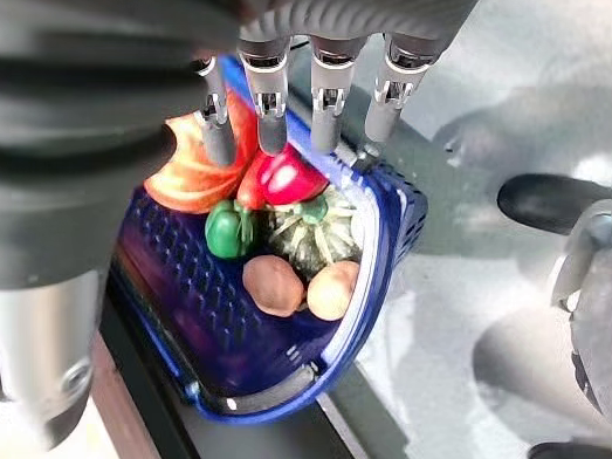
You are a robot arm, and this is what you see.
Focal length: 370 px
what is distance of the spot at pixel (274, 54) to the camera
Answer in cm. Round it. about 13 centimeters
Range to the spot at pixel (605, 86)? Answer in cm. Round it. about 48 centimeters
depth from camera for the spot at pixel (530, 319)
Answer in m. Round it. about 0.55 meters
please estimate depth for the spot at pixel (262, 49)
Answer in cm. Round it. about 13 centimeters
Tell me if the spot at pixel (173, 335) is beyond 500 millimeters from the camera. no
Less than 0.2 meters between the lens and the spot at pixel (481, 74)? no
